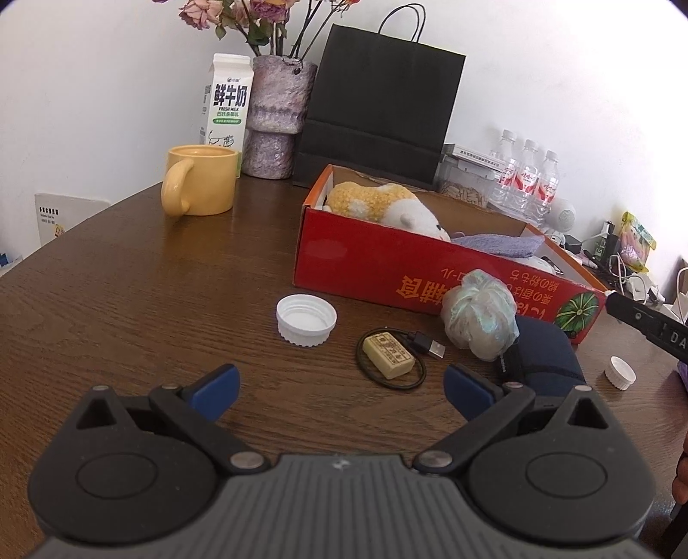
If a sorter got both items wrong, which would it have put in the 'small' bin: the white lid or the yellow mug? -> The yellow mug.
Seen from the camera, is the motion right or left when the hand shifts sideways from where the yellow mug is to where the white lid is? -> Right.
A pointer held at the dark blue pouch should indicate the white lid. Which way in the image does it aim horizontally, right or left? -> Left.
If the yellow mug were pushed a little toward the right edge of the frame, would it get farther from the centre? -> No.
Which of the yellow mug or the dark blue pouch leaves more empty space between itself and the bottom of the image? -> The yellow mug.
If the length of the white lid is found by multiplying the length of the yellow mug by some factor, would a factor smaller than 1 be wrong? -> No.
